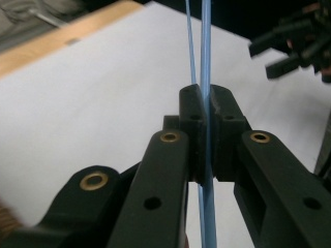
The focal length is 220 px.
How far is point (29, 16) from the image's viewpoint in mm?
1846

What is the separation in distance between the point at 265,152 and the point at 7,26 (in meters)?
2.161

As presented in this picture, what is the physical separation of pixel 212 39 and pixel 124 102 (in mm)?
271

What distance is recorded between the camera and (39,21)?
1.808 m

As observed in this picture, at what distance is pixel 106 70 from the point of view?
1.393ft

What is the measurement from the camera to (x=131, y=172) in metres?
0.075

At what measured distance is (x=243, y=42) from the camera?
50.2 centimetres

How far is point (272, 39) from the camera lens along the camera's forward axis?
0.302 meters

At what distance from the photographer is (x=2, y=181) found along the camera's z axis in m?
0.284

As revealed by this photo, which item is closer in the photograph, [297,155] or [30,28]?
[297,155]

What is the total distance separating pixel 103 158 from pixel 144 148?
0.056m

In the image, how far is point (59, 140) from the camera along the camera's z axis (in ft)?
1.061

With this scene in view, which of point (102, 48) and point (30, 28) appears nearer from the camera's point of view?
point (102, 48)

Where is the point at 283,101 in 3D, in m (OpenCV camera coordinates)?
(0.212, -0.040, 0.385)

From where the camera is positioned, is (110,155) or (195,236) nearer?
(195,236)

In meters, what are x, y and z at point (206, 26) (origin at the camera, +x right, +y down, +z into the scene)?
(0.025, -0.058, 0.132)

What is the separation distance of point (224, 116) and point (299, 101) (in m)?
0.376
